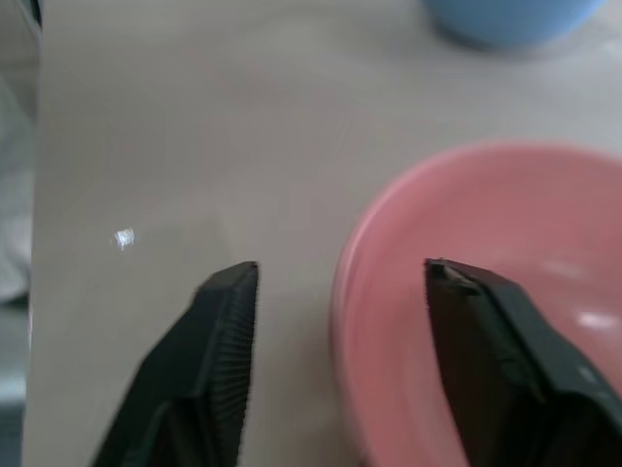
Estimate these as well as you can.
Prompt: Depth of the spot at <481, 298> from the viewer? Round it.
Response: About 7 cm.

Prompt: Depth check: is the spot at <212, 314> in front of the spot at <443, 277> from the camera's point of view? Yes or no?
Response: Yes

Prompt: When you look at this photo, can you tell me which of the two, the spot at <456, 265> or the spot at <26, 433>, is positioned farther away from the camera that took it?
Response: I'd go with the spot at <26, 433>.

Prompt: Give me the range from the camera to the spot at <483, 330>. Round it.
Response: Its depth is about 7 cm.

